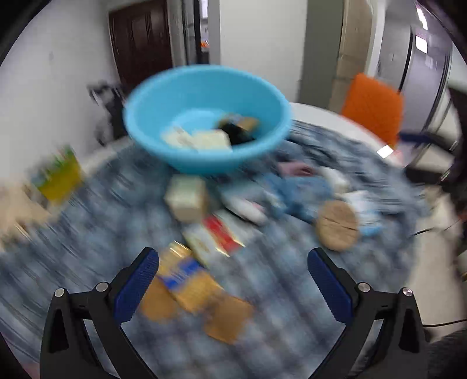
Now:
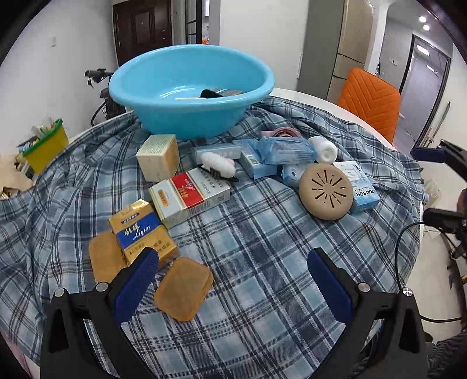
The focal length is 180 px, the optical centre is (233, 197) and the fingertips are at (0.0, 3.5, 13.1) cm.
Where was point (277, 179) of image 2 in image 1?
[298, 217]
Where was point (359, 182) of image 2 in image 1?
[367, 212]
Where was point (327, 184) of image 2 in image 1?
[339, 221]
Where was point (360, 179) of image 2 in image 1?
[368, 210]
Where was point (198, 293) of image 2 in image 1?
[241, 321]
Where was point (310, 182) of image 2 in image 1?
[325, 220]
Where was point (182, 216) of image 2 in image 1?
[219, 259]
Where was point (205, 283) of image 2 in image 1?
[247, 313]
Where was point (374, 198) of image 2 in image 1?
[380, 227]
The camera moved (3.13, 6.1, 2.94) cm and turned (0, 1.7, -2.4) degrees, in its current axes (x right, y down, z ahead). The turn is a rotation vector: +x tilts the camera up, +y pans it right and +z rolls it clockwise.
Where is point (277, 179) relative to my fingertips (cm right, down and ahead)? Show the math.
In image 1: (298, 217)
Lens distortion: small
With the camera's turn undone = (298, 217) rotated by (0, -1.7, 2.4) degrees = (291, 219)
Parallax in y = 219 − 179 = 40 px
Pixels from centre = 219 − 197 = 22 px
Depth = (focal length × move down − pixels from centre × move ahead) / parallax = (180 × 6.1 − 22 × 2.94) / 40 = (1098 − 64.68) / 40 = 1033.32 / 40 = 25.8 cm
Right of the camera ≈ 6.5 cm
Down from the camera ≈ -2.6 cm
From the fingertips = (right, down, depth) − fingertips = (6.5, -2.6, 25.8) − (0.0, 3.5, 13.1) = (6.5, -6.1, 12.7) cm
Between the fingers? no
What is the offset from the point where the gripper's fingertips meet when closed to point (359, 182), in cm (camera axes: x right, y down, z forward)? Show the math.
In image 1: (367, 212)
Lens distortion: too large to triangulate
Depth ≈ 23.2 cm
Right of the camera ≈ 19.9 cm
Down from the camera ≈ -2.4 cm
From the fingertips = (right, down, depth) − fingertips = (19.9, -2.4, 23.2) − (0.0, 3.5, 13.1) = (19.9, -5.9, 10.1) cm
Between the fingers? no
